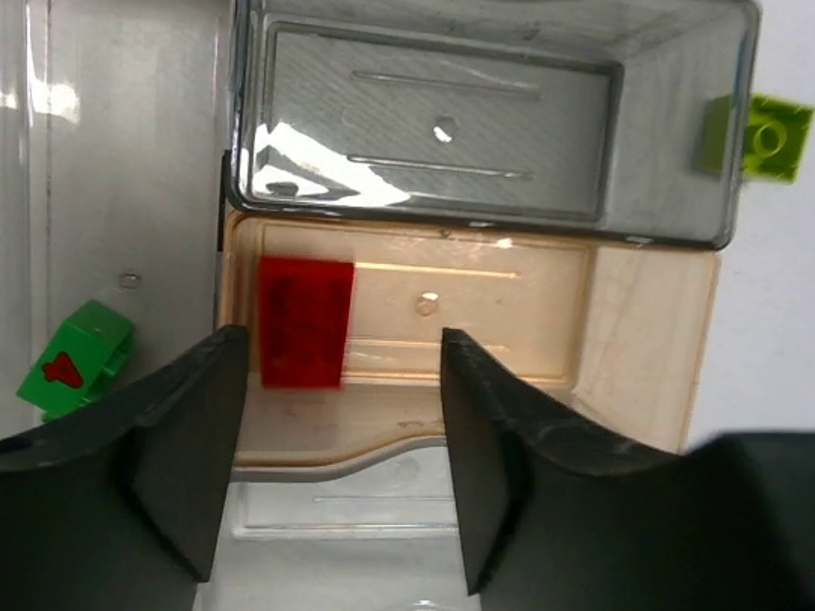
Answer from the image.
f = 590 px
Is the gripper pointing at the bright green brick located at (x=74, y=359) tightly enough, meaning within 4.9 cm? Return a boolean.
False
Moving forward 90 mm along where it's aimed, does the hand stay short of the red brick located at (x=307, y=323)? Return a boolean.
False
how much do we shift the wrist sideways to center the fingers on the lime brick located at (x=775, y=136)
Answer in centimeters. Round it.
Right: 17 cm
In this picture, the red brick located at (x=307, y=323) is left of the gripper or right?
Left
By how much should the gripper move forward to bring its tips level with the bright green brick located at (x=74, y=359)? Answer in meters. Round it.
0.02 m
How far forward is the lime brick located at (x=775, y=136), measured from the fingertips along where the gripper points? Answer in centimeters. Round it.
12 cm
